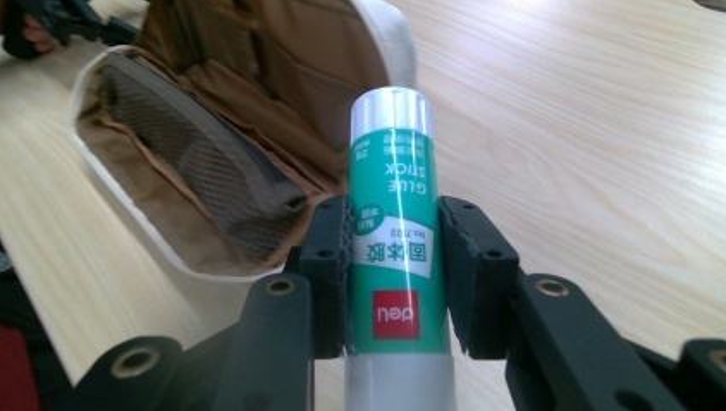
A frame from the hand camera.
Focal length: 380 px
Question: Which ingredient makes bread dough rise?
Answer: yeast

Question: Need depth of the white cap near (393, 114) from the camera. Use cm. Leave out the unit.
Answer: 11.3

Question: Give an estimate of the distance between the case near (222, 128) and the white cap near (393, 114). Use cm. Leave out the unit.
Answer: 10.4

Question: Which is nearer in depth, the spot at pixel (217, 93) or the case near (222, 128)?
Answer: case near (222, 128)

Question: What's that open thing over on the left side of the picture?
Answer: an open fabric case

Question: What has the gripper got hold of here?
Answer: a glue stick

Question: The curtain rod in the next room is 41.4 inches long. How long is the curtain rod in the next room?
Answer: 41.4 inches

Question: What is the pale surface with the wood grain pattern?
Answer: a tabletop

